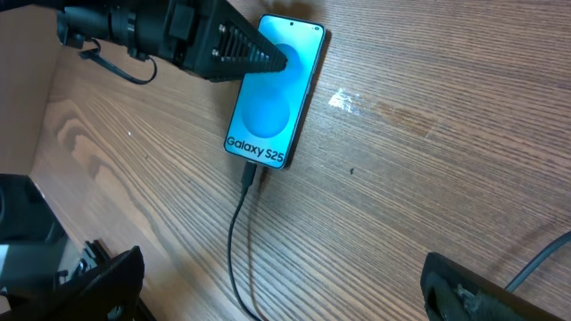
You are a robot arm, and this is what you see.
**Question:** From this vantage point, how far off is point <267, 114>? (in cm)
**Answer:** Roughly 29.2 centimetres.

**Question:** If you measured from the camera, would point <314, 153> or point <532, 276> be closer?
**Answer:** Point <532, 276>.

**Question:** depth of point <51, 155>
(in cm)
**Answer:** Roughly 63.9 centimetres.

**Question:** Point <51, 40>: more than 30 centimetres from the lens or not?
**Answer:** Yep.

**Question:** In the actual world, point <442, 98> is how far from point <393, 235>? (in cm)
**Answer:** Roughly 11.3 centimetres.

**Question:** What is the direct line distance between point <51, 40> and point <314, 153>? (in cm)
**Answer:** Roughly 71.1 centimetres.

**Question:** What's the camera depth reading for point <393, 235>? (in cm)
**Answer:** Roughly 23.0 centimetres.

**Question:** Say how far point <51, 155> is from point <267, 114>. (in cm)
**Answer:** Roughly 61.0 centimetres.

